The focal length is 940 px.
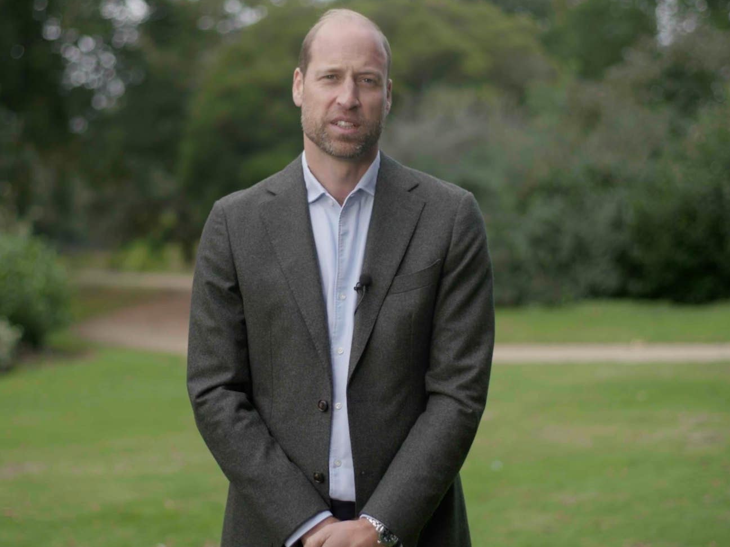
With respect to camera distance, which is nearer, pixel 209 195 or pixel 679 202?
pixel 679 202

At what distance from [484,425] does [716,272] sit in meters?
9.81

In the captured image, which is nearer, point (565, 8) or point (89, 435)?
point (89, 435)

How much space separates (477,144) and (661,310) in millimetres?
6989

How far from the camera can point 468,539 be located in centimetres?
278

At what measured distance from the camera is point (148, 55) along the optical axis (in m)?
28.5

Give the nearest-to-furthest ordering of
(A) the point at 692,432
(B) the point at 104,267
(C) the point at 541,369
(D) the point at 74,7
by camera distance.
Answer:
(A) the point at 692,432, (C) the point at 541,369, (D) the point at 74,7, (B) the point at 104,267

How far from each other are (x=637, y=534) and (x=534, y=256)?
13.4 m

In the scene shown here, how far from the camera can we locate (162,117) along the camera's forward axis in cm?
2852

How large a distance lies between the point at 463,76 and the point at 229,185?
6.95 m

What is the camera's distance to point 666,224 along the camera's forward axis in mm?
16866

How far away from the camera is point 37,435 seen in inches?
352

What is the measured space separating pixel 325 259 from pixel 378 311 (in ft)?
0.74

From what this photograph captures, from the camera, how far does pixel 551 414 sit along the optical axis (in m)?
8.99

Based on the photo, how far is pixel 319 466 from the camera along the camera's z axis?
244 cm

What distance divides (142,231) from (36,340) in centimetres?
2247

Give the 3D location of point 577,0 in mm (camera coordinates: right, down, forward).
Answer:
(7804, -10047, 34895)

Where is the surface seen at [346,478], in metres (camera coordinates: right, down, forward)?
(-0.05, 0.54, 2.48)

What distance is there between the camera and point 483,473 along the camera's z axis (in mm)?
6962

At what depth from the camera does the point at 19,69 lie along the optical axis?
24.6 meters

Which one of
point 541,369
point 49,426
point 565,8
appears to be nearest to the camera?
point 49,426

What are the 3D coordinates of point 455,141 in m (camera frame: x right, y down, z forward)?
(2.02, -2.95, 21.20)

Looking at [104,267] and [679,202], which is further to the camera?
[104,267]
